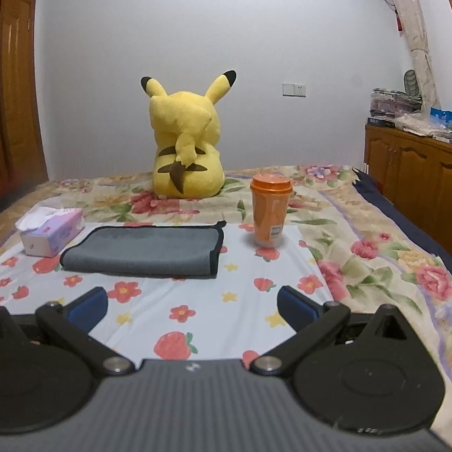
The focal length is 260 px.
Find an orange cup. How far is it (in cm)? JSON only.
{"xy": [271, 190], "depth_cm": 44.4}
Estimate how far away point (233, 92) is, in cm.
156.4
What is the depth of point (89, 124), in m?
1.736
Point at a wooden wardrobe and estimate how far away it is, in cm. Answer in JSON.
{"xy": [0, 156], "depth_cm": 84.0}
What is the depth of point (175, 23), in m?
1.366
